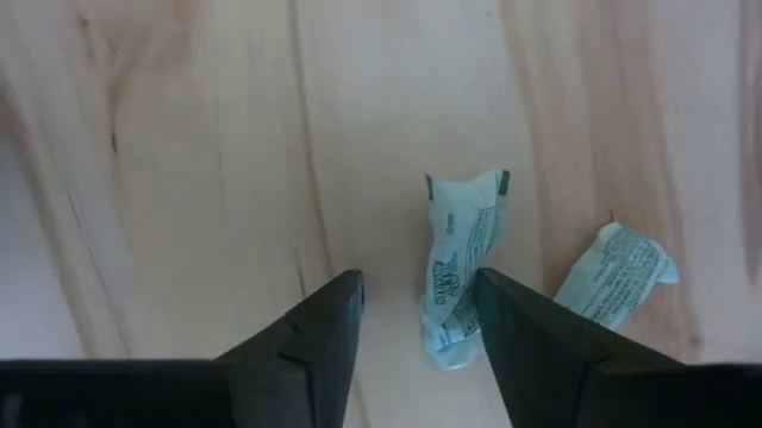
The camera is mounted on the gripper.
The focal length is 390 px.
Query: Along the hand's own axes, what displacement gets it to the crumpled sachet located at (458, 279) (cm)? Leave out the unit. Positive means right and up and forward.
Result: (1.0, 0.4, -0.5)
